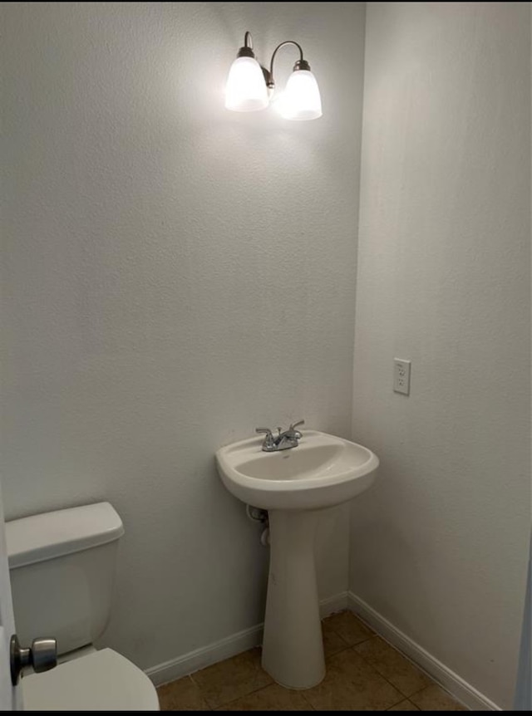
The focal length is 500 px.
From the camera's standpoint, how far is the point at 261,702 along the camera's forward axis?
142cm

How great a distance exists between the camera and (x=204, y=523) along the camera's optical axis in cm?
153

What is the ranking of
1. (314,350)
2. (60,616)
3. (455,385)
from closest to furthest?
1. (60,616)
2. (455,385)
3. (314,350)

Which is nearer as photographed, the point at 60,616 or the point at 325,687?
the point at 60,616

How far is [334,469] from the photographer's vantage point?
159cm

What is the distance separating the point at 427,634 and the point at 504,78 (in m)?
1.57

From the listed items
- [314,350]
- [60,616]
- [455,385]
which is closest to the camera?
[60,616]

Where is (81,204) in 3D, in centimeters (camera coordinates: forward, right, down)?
(123, -45, -38)

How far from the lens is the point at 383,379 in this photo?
1640mm

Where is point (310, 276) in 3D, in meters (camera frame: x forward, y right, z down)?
(1.60, 0.14, -0.26)

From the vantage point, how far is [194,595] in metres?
1.54

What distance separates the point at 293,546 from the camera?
4.85 feet

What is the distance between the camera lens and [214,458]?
4.98ft

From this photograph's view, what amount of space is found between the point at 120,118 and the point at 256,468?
3.32 feet

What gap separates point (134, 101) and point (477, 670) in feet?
5.89

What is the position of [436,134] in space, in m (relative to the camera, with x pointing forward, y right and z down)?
(1.35, 0.46, -0.61)

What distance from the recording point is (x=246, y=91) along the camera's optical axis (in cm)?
127

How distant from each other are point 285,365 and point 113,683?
94cm

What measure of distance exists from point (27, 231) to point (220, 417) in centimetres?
72

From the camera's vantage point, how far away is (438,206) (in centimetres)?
139

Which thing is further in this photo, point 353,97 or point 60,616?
point 353,97

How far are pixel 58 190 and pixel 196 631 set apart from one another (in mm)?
1340
